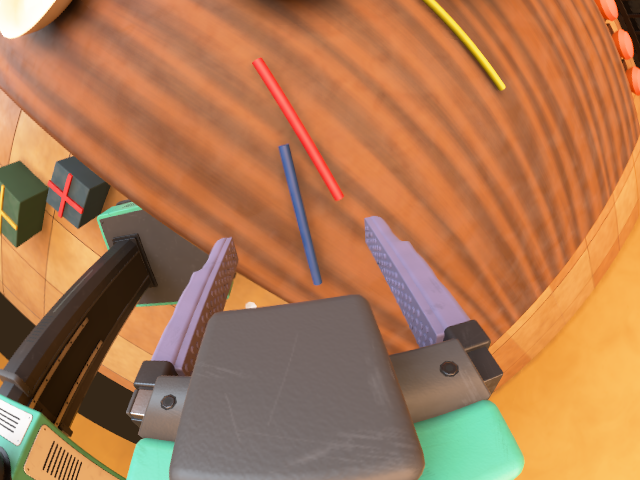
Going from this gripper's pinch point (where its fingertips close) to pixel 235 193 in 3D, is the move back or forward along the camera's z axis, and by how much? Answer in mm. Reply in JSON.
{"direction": "forward", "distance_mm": 135}

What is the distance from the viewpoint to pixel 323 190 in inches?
12.35

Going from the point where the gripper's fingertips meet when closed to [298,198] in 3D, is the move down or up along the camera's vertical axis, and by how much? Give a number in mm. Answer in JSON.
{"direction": "up", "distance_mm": 46}

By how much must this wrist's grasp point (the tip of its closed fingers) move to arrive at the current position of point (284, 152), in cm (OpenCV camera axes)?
(-2.5, -9.2, 11.1)

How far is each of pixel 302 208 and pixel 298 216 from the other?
10 millimetres

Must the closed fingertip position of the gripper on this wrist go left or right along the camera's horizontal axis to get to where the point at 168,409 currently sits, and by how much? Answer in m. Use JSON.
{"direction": "left", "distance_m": 0.023}

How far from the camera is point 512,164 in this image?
0.321m

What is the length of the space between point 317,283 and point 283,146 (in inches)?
6.94

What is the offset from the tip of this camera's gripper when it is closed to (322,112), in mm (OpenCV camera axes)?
(15, -137, 107)

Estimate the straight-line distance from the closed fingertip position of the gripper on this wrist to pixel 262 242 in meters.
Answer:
0.175

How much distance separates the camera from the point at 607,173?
1.134 feet

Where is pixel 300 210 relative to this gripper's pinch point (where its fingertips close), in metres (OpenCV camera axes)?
(-0.010, -0.033, 0.141)

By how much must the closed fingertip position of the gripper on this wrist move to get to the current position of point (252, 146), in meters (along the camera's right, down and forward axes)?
(-0.061, -0.102, 0.115)

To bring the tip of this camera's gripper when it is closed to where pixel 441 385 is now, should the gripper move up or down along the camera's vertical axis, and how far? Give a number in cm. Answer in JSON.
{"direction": "down", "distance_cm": 3.2}

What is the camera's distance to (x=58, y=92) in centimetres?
20.7

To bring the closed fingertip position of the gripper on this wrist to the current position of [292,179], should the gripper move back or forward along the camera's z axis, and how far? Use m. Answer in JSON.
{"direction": "forward", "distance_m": 0.125}

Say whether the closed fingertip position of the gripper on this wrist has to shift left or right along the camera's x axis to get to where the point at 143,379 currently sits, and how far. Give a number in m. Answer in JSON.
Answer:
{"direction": "left", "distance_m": 0.042}

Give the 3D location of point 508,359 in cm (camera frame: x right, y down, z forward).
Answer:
(161.0, 102.0, 180.9)

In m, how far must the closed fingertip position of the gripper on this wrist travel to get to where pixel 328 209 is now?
0.162
